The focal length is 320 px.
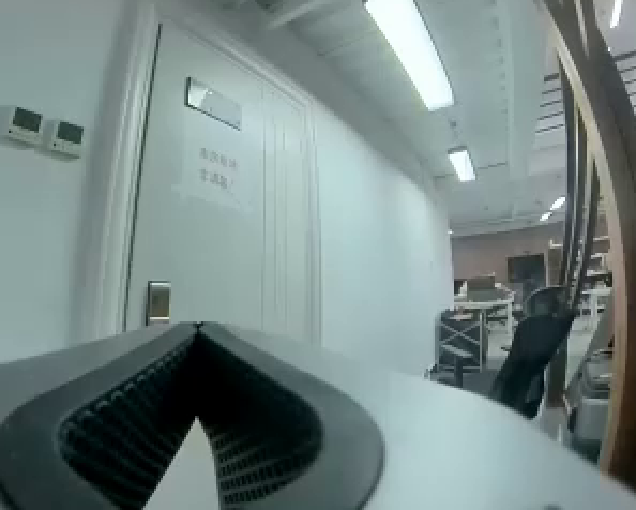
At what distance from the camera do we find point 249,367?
8.5 cm

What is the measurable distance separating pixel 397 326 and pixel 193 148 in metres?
2.100

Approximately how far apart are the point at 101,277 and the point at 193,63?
2.522 ft

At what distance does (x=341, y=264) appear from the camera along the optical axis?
69.39 inches

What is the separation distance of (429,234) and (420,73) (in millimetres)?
2353

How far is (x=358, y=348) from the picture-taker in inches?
76.04

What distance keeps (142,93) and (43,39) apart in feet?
1.024

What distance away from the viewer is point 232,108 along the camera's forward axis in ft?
3.503

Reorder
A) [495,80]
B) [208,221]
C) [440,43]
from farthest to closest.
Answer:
[495,80] → [440,43] → [208,221]

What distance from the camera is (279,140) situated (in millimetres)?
1314

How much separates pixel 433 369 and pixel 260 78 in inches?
137.22

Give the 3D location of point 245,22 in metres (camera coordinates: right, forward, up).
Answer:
(-0.262, 1.166, 1.012)

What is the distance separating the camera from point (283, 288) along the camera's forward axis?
1.302 metres

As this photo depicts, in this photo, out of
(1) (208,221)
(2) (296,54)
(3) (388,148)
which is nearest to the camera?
(1) (208,221)

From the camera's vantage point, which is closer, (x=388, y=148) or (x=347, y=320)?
(x=347, y=320)

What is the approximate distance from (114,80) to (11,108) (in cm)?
30.0

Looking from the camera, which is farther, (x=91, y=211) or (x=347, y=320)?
(x=347, y=320)

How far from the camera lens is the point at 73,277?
0.598 meters

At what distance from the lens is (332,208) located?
67.54 inches

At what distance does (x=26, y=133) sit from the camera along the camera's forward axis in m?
0.469

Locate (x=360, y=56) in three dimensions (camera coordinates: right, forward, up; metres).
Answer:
(0.340, 1.866, 1.214)

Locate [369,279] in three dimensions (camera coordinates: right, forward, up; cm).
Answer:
(31.4, 210.5, -15.2)

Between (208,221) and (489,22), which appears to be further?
(489,22)
